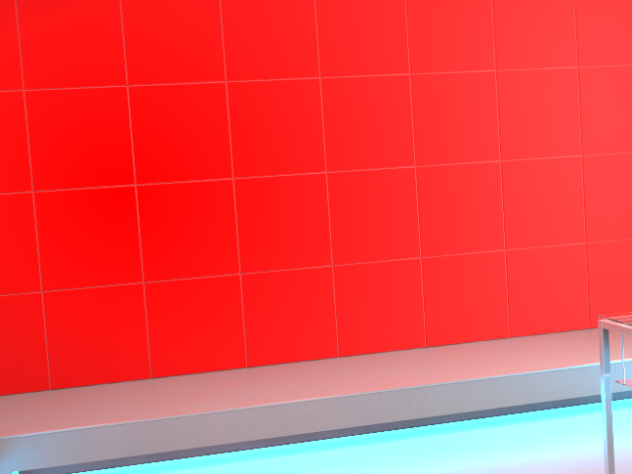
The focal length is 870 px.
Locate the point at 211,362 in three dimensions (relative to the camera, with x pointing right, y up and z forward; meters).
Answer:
(-0.55, -0.65, 4.53)

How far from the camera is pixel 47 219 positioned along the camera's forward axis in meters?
4.31

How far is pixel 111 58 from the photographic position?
434 cm

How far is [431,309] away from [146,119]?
1.84 m

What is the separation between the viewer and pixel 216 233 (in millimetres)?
4501

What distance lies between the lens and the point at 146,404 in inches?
155

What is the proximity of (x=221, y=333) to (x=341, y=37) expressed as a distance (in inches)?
66.4

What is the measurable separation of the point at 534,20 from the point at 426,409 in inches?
90.4

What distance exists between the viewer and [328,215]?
15.2 ft

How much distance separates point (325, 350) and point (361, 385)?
0.67 m

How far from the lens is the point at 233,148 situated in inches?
177

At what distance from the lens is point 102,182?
172 inches

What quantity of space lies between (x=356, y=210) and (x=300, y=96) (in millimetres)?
676

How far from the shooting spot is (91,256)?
437 centimetres

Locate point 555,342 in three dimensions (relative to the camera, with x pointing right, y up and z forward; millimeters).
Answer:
(1297, -572, 4693)

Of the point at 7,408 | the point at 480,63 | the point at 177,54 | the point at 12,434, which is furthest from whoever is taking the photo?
the point at 480,63

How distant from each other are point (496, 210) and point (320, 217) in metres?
1.01

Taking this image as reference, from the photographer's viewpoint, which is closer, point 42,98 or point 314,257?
point 42,98

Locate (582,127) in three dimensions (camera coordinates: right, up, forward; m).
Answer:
(1.52, 0.62, 4.93)

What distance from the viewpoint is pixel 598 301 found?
5.01m

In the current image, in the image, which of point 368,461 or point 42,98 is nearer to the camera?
point 368,461

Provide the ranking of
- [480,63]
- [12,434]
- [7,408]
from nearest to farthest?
[12,434] → [7,408] → [480,63]
